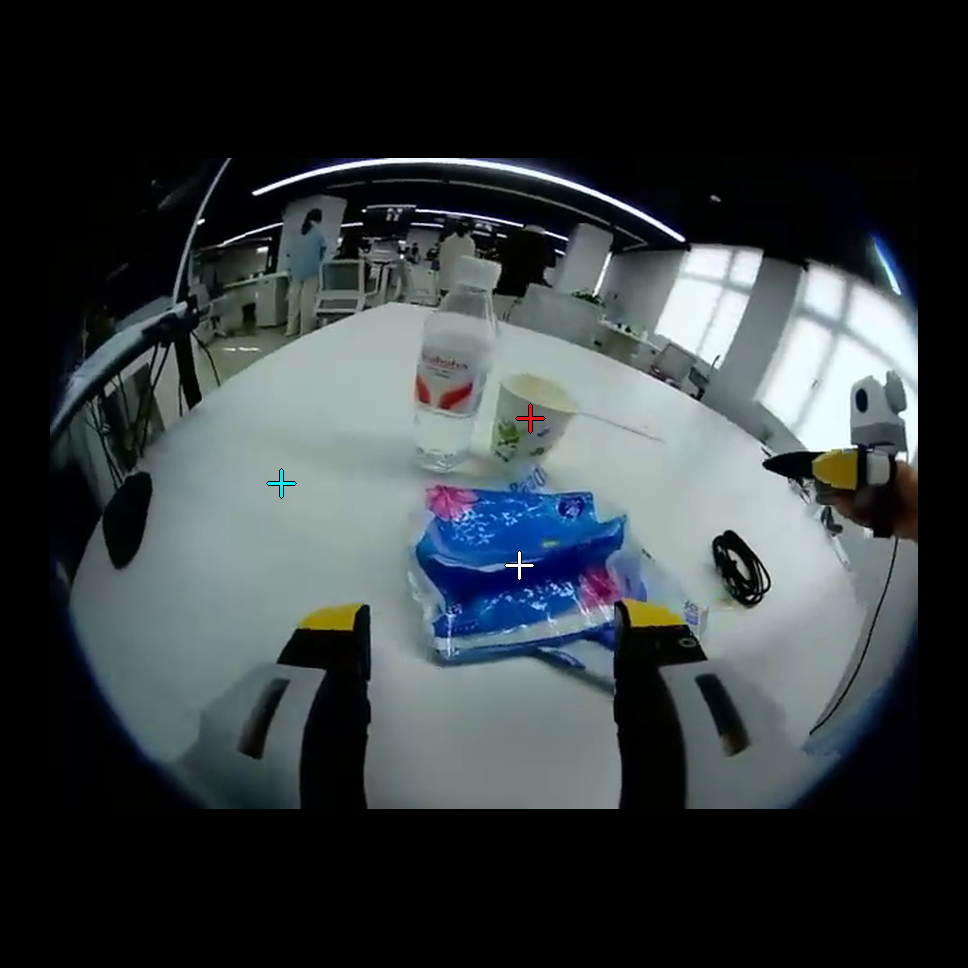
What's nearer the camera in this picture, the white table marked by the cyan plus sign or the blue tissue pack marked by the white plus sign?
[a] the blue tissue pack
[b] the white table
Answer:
[a]
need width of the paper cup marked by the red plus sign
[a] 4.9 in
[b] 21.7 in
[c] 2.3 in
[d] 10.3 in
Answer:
[c]
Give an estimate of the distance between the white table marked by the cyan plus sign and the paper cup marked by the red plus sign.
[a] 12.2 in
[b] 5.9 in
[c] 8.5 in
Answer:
[c]
